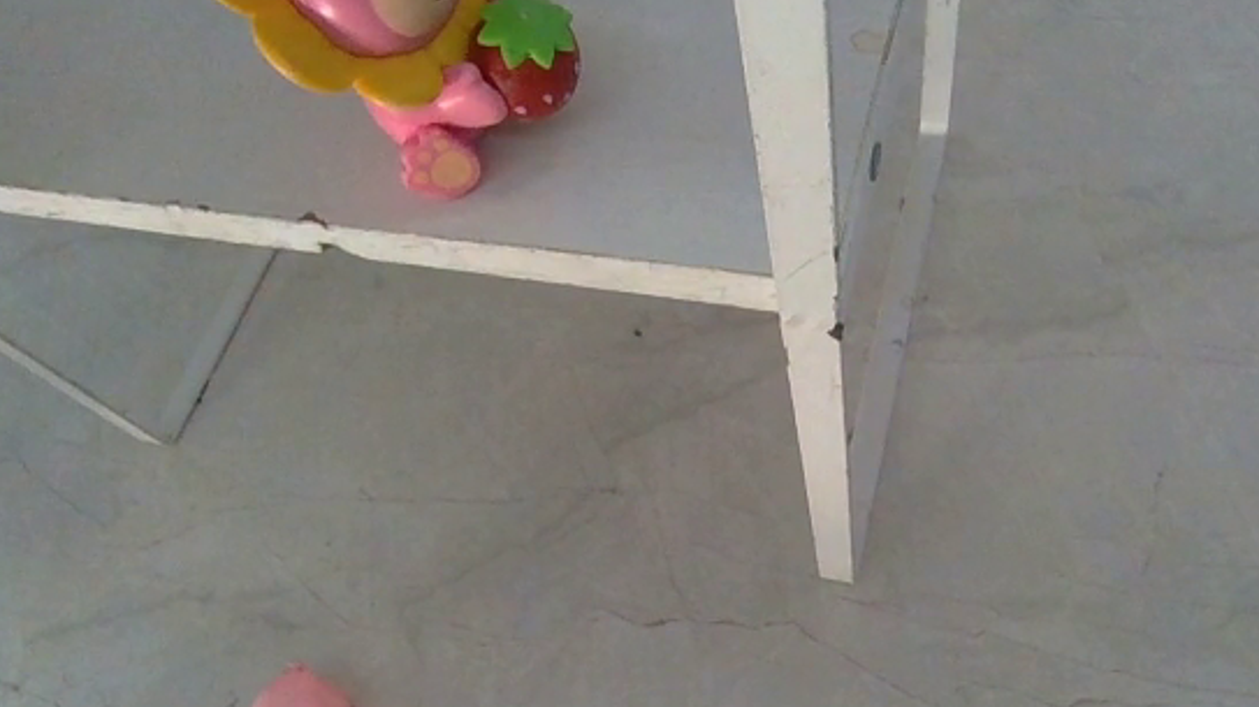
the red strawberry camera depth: 7 inches
